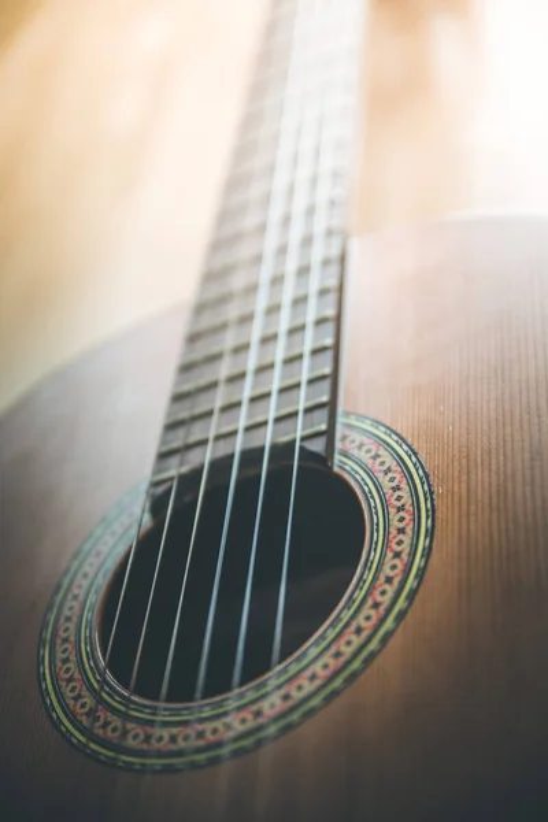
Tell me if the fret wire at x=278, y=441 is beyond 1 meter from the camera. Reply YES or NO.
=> NO
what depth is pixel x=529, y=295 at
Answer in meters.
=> 0.389 meters
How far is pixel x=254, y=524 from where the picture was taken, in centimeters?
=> 38.5 centimeters
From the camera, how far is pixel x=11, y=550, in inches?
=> 15.9 inches
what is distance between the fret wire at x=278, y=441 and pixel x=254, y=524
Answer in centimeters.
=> 2.7 centimeters
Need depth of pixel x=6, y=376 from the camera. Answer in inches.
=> 19.9 inches
